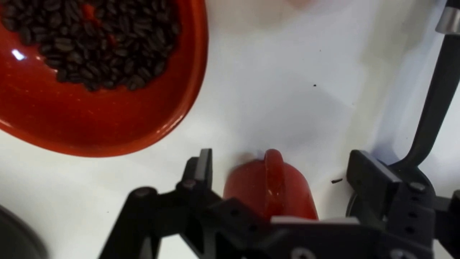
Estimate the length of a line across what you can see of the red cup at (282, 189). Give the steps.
Physical size: about 7.0 cm
Endpoints: (236, 167), (314, 205)
Apparent size = sqrt((314 - 236)^2 + (205 - 167)^2) = 87 px
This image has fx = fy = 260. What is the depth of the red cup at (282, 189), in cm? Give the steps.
Depth = focal length * physical size / apparent size = 260 * 7.0 / 87 = 20.9 cm
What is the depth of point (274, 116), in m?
0.210
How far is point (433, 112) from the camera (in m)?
0.169
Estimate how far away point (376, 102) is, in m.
0.197
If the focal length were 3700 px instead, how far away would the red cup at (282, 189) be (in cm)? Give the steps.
Depth = focal length * physical size / apparent size = 3700 * 7.0 / 87 = 297.7 cm
